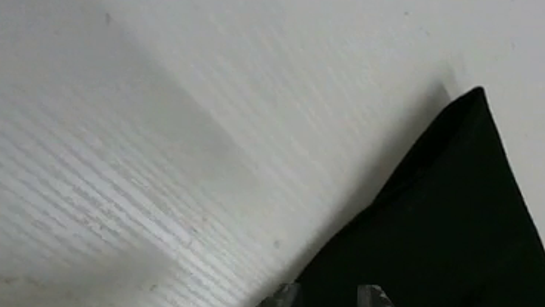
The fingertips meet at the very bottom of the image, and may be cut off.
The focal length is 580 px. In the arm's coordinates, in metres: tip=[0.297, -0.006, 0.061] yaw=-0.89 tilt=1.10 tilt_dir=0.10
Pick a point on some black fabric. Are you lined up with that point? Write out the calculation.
Black fabric: at (446, 236)
Going straight down, the gripper lands at: (218, 283)
Offset right in the picture ≈ 0.120 m
Offset up in the picture ≈ 0.011 m
Picture right, in the arm's axes = (cos(yaw), sin(yaw)) = (cos(-0.89), sin(-0.89)) = (0.629, -0.777)
Picture up, in the arm's axes = (-sin(yaw), cos(yaw)) = (0.777, 0.629)
Move = offset right × picture right + offset up × picture up = 0.120 × (0.629, -0.777) + 0.011 × (0.777, 0.629) = (0.084, -0.086) m
Target = tip + move = (0.297, -0.006) + (0.084, -0.086) = (0.381, -0.092) m
Length of the move = √(0.084² + (-0.086)²) = 0.120 m
Lined up (within 0.02 m)? 0.120 ≥ 0.02, so no
